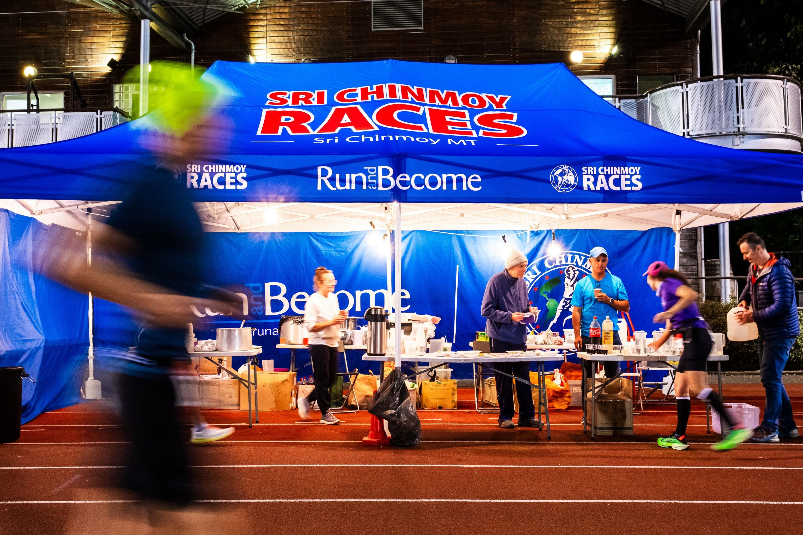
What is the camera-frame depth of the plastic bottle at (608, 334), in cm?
711.3
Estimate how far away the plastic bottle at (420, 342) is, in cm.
744.9
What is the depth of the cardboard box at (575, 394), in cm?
950.0
